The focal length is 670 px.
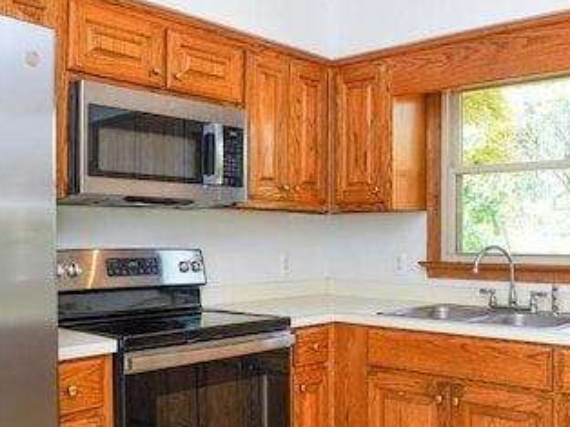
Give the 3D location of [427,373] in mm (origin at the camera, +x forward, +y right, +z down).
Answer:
(2615, 575, 646)

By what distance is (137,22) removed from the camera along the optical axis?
8.85ft

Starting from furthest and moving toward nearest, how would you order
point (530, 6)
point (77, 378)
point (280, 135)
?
point (280, 135)
point (530, 6)
point (77, 378)

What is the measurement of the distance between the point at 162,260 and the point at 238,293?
497mm

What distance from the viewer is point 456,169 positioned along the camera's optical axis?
3.26 meters

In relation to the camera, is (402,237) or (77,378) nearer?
(77,378)

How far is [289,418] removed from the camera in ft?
8.92

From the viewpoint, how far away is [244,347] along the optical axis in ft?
8.33

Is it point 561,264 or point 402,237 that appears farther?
point 402,237

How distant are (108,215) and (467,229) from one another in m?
1.64

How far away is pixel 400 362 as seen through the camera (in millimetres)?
2714

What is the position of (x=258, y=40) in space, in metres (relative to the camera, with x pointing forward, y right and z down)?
(3.10, -0.10, -0.76)

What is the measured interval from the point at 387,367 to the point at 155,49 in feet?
5.16

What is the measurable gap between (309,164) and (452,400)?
52.2 inches

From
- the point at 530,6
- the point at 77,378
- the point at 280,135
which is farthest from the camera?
the point at 280,135

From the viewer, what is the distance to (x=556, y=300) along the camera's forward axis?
2.72 metres

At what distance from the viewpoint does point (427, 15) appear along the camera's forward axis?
3026 mm

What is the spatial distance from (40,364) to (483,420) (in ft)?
5.10

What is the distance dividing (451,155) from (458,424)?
1365 millimetres

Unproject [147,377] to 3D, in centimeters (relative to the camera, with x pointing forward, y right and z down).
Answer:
(228, -44, 54)

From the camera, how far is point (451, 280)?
3.18 m

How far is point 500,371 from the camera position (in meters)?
2.38

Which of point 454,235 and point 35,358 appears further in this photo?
point 454,235
